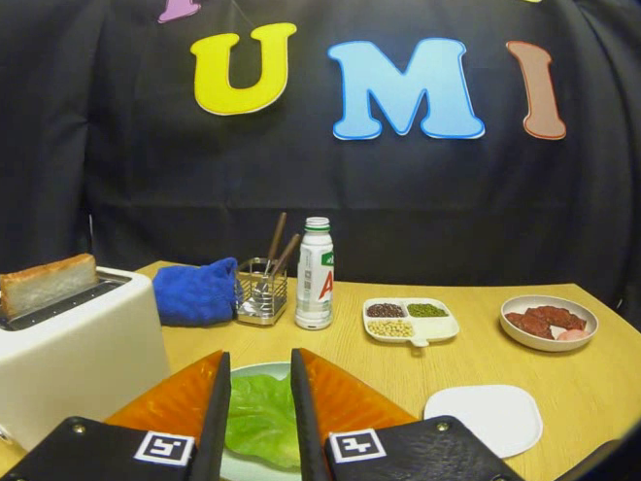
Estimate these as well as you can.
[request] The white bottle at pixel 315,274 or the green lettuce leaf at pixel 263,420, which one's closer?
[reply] The green lettuce leaf is nearer.
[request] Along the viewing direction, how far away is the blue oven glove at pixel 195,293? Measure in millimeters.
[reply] It's about 493 millimeters away.
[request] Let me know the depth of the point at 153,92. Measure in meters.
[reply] About 0.751 meters from the camera.
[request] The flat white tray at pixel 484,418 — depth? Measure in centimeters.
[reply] Estimated at 26.6 centimeters.
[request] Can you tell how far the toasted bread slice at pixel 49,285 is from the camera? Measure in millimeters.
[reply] Maybe 196 millimeters.
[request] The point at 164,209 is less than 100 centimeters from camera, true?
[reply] Yes
